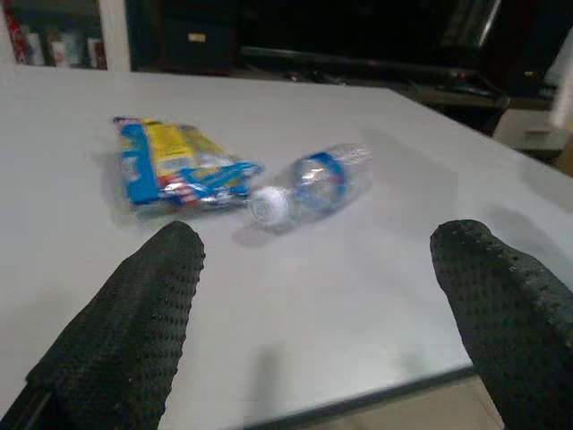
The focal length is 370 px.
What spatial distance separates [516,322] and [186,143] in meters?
0.329

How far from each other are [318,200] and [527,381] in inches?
10.38

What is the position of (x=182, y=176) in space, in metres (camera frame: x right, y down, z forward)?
(-0.091, -0.033, 0.301)

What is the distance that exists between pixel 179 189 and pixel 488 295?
0.837ft

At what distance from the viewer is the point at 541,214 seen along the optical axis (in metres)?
0.421

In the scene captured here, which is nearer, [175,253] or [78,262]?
[175,253]

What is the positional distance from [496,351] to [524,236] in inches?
14.08

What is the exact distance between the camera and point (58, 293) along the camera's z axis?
8.71 inches

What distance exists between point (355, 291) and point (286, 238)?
7.6 centimetres

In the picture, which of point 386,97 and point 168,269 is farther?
point 386,97

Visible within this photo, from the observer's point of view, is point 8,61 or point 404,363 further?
point 8,61

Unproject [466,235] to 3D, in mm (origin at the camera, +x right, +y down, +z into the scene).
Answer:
(42, 4, 86)

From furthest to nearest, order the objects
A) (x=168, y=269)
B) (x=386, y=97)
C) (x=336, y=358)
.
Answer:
(x=386, y=97), (x=336, y=358), (x=168, y=269)

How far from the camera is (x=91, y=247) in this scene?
26.1 centimetres

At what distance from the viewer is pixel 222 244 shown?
0.944 ft

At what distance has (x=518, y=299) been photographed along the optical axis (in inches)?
2.61

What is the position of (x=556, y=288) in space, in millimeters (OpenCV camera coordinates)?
(48, 13, 65)

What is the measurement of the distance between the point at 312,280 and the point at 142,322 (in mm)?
210

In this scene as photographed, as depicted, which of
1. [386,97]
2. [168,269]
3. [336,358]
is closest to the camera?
[168,269]

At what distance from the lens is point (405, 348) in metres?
0.227

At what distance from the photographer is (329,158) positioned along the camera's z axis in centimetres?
33.1

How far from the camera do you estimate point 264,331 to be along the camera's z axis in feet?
0.728

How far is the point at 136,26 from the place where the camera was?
1.159m
